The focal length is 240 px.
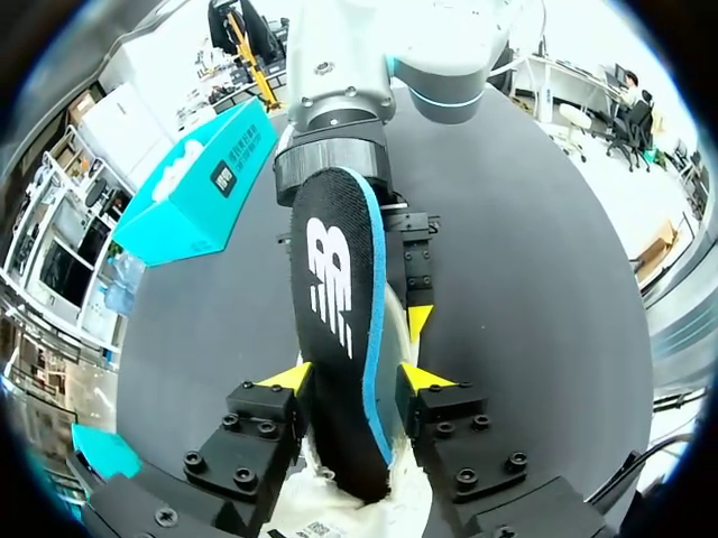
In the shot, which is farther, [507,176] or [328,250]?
[507,176]

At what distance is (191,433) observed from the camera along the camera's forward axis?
212mm

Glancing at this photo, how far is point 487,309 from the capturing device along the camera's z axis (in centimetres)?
21.7

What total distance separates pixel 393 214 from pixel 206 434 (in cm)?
33.8

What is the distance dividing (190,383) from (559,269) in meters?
0.51

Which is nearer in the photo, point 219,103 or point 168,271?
point 168,271

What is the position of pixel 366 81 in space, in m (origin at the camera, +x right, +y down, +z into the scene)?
(0.007, -0.146, 0.135)

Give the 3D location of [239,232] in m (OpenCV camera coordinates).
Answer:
(-0.200, -0.072, 0.364)

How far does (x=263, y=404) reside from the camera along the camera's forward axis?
2.74 inches

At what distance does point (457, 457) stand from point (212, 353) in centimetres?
31.6

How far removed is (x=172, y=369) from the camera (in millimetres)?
266

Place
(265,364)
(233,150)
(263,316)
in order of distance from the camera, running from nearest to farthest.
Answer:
(265,364), (263,316), (233,150)

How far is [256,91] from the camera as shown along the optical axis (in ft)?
6.60

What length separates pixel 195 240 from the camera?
12.68 inches

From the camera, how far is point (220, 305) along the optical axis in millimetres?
300

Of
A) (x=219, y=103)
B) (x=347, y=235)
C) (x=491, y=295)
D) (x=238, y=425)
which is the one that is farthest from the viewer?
(x=219, y=103)

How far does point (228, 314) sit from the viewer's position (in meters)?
0.29

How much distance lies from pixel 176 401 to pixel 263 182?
427mm

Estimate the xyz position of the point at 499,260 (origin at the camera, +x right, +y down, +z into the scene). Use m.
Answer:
(0.165, -0.017, 0.239)

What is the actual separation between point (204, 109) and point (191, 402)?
2924mm

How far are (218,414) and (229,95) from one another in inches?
117.35

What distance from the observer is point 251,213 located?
381 mm
